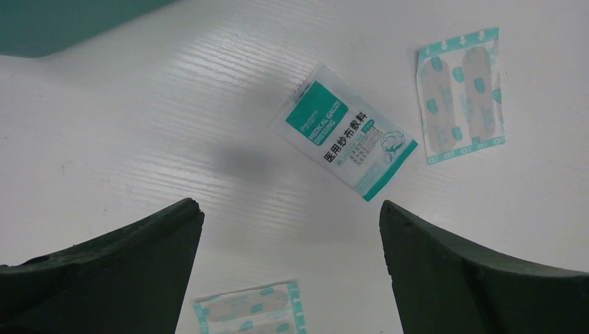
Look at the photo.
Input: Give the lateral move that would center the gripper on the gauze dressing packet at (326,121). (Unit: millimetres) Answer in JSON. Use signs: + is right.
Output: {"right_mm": 24}
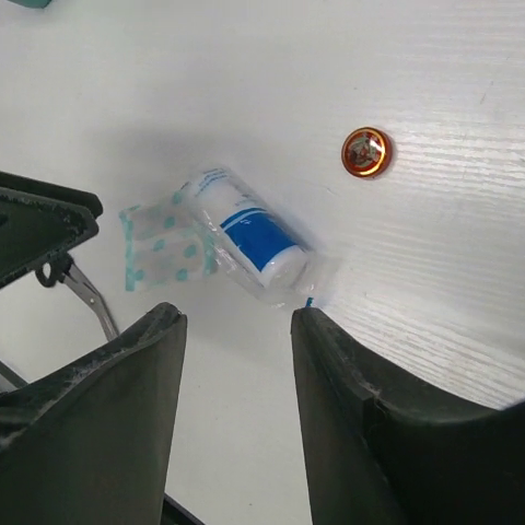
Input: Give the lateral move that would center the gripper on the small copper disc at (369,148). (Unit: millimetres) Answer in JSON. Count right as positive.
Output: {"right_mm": 66}
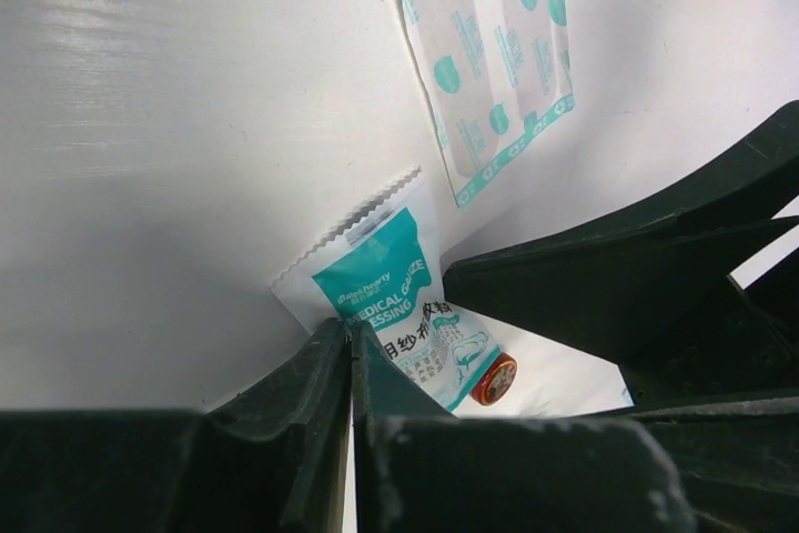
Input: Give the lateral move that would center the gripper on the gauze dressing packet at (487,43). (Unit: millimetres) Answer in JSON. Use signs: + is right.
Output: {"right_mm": 41}
